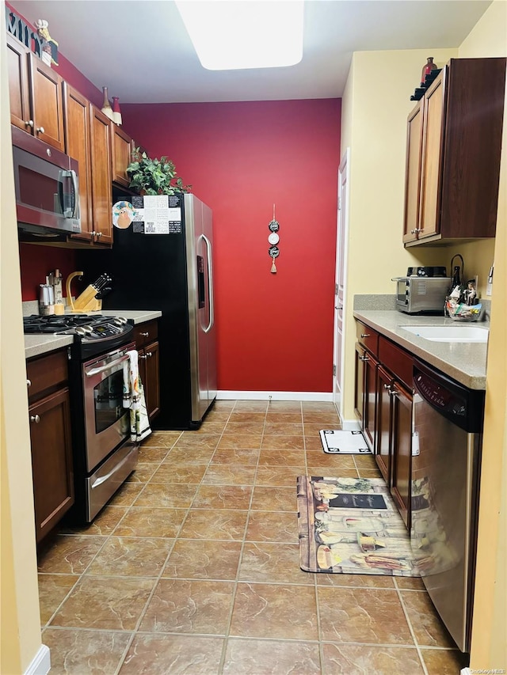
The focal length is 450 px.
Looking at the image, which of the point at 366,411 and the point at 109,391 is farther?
the point at 366,411

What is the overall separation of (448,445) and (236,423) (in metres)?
2.47

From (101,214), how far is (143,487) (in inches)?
72.3

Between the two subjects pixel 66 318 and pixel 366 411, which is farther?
pixel 366 411

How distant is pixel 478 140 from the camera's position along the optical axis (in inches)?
91.6

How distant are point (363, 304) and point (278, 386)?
134 cm

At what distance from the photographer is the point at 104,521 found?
7.14ft

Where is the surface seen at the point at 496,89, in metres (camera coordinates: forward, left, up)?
(2.29, -1.25, 1.28)

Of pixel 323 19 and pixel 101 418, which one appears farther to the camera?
pixel 323 19

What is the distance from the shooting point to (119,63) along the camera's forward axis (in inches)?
129

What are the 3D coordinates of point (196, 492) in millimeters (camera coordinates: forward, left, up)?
(2469, 314, -861)

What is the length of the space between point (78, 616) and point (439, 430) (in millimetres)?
1385

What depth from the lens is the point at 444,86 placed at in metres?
2.32

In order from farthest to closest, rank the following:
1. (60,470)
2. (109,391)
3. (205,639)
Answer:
(109,391)
(60,470)
(205,639)

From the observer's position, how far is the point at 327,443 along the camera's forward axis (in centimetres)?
318

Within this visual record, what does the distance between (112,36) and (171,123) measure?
122 cm

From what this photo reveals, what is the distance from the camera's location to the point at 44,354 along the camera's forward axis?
1786mm

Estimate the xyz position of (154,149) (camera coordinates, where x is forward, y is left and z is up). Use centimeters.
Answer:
(414, 92, 175)

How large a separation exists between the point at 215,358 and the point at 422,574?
9.30 feet

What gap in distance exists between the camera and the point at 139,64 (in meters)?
3.30

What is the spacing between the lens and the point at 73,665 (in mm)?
1357

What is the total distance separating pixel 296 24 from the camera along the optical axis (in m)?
2.42

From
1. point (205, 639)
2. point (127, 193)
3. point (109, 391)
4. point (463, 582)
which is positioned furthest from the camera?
point (127, 193)
